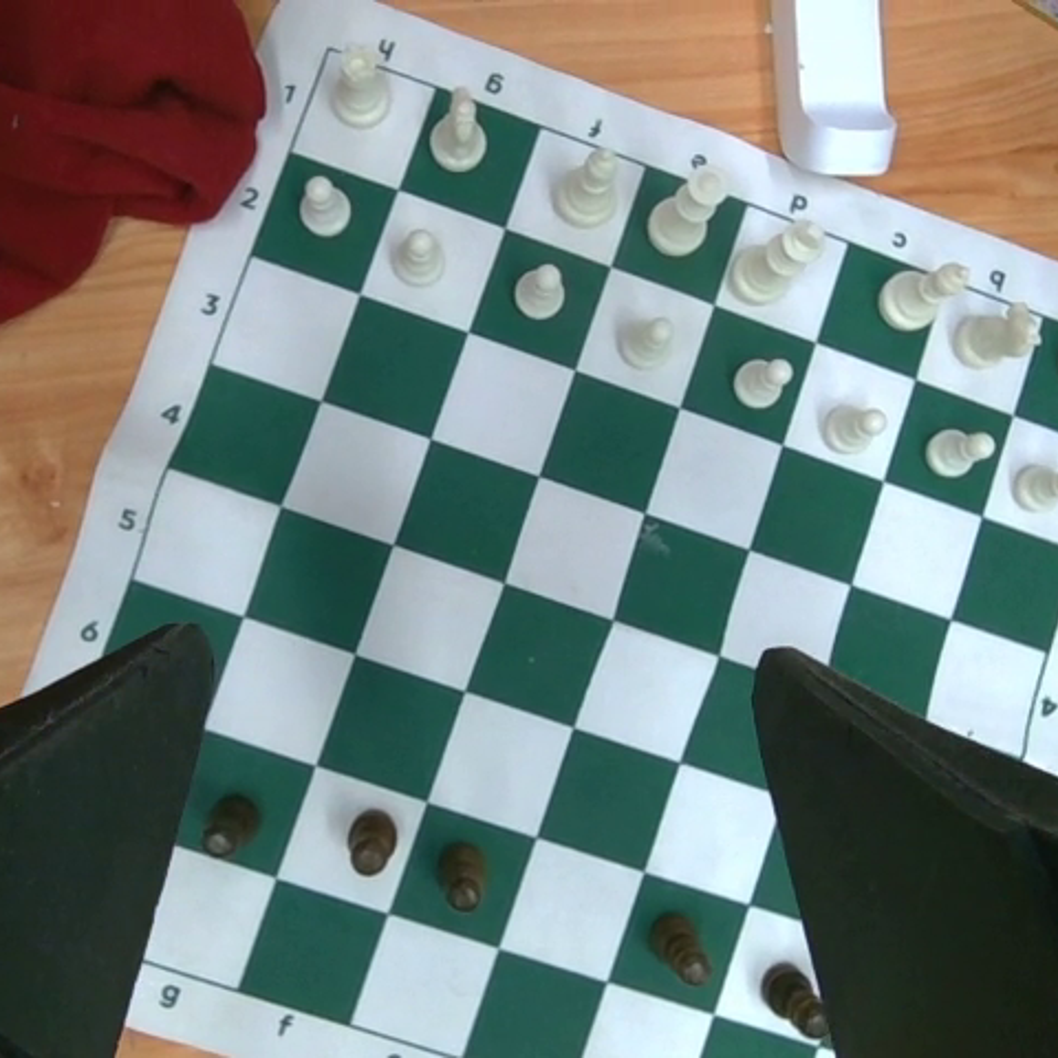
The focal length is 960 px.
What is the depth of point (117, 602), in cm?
29.7
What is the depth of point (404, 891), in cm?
30.1
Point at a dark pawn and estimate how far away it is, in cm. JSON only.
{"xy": [371, 836], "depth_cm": 28.9}
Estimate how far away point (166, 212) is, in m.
0.294
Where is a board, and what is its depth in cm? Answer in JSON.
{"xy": [488, 538], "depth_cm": 30.7}
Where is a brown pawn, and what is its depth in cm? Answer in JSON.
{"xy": [675, 937], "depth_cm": 29.7}
